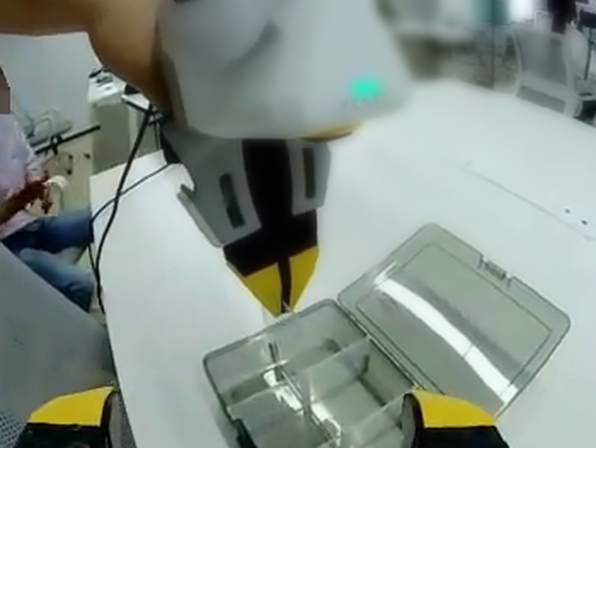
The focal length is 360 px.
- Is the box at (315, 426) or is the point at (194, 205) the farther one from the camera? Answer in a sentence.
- The box at (315, 426) is the farther one.
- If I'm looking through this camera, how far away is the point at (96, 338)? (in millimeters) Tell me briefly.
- 322 millimeters, roughly.
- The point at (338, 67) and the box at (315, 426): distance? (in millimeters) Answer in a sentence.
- The distance is about 247 millimeters.
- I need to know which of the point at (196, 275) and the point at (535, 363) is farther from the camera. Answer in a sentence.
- I think the point at (196, 275).
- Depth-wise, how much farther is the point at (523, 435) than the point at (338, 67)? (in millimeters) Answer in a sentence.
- The point at (523, 435) sits 117 millimeters further back.
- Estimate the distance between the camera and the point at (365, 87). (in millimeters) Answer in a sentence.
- The point at (365, 87) sits about 94 millimeters away.
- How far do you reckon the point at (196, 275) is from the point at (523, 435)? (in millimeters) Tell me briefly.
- Close to 375 millimeters.
